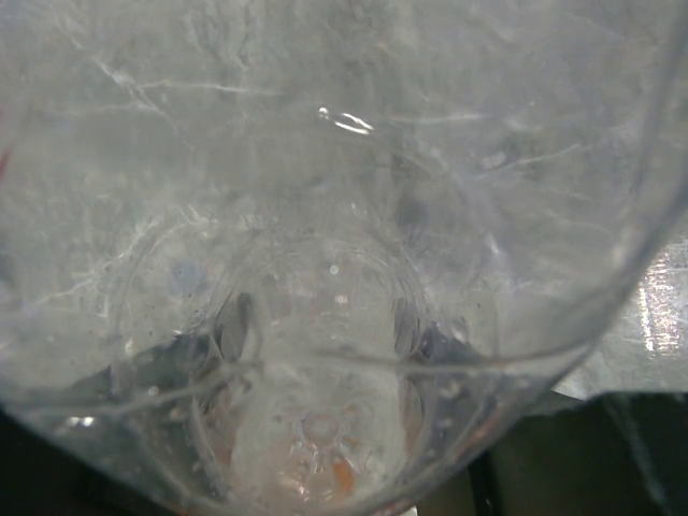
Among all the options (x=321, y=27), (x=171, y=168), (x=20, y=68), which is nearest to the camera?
(x=321, y=27)

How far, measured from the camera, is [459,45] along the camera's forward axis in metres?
0.267

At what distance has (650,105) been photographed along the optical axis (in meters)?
0.232

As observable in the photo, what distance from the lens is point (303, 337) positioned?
0.348 metres

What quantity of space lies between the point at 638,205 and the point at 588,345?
87 millimetres

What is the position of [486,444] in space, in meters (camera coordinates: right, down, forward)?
(0.018, 0.023, 0.052)

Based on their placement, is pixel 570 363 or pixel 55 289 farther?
pixel 55 289

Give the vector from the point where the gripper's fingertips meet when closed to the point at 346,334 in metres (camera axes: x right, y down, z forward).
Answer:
(0.009, 0.042, 0.189)

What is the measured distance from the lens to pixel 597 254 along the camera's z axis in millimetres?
249

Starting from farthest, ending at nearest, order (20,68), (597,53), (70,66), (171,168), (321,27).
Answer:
1. (20,68)
2. (70,66)
3. (171,168)
4. (321,27)
5. (597,53)

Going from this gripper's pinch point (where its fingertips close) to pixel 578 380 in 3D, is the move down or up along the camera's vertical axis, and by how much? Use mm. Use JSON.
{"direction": "down", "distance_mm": 56}

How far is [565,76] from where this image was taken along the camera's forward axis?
24.6 cm

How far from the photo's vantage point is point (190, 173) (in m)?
0.356

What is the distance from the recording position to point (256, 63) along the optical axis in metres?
0.323

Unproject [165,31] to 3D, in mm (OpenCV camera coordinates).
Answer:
(-150, -194, 353)

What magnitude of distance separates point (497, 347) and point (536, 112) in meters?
0.150

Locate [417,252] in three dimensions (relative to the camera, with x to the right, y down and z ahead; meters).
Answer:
(0.051, -0.006, 0.289)

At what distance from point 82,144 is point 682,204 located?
1.569 ft

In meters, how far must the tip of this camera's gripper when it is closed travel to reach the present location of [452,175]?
0.166

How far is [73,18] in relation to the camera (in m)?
0.391

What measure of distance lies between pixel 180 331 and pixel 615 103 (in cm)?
36.8

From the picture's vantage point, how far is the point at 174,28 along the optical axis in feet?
1.145

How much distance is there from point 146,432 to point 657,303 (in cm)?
27.5

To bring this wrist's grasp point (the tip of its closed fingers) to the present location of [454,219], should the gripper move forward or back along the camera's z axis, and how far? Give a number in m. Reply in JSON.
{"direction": "forward", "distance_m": 0.129}

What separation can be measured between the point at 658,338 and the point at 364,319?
0.624 ft

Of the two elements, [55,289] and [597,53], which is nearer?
[597,53]

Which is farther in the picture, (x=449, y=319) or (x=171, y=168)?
(x=171, y=168)
